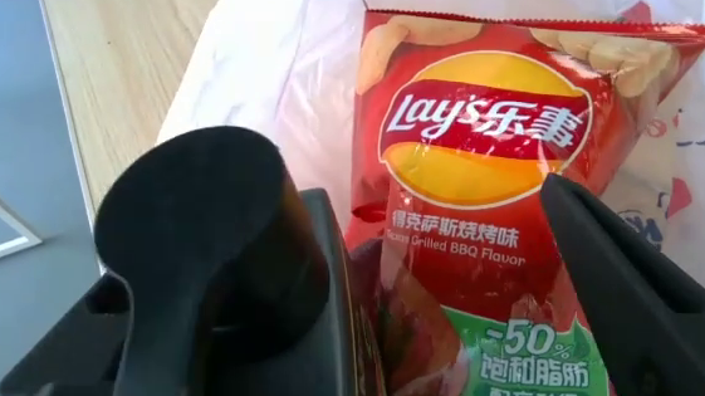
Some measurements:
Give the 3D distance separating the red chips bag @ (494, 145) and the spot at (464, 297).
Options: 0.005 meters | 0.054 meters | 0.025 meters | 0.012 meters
0.054 meters
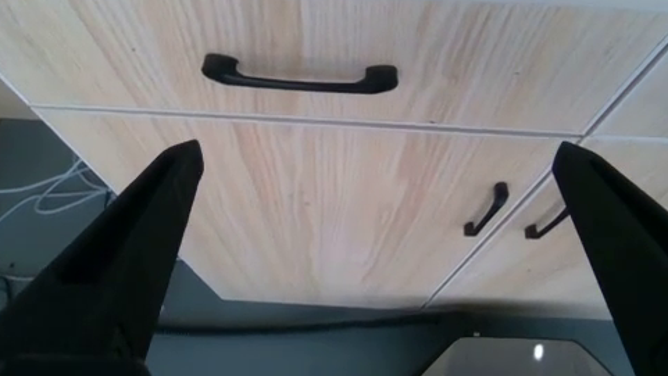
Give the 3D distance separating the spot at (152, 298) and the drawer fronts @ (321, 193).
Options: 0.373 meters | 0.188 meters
0.373 meters
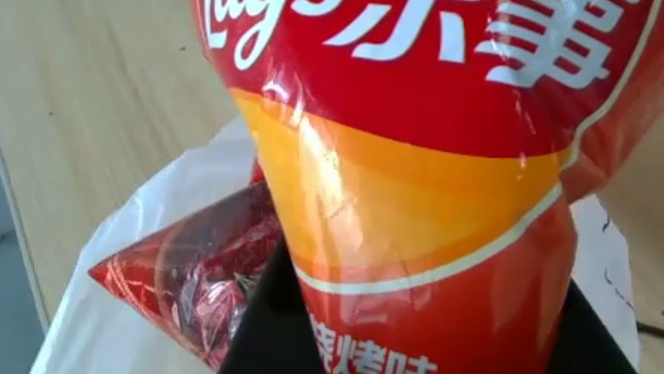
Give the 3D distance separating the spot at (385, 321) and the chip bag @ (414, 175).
0.019 meters
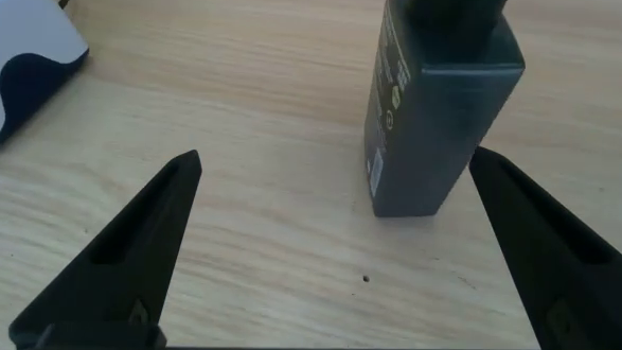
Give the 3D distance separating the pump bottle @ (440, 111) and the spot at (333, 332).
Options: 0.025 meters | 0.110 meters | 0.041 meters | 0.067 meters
0.110 meters
